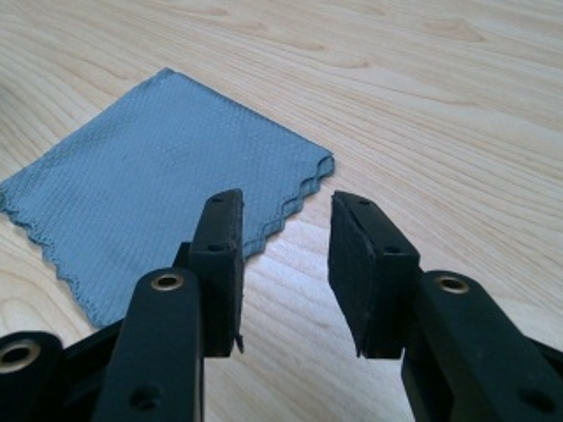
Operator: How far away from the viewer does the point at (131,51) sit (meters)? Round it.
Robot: Approximately 0.26 meters.
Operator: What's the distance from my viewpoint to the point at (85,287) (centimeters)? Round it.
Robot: Approximately 15 centimeters.
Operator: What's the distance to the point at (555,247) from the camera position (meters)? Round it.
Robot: Approximately 0.16 meters.
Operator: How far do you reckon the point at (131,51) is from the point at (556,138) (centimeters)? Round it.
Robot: Approximately 26 centimeters.
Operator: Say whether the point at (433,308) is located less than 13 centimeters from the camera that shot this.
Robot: Yes.
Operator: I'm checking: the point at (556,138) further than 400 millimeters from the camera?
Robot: No.
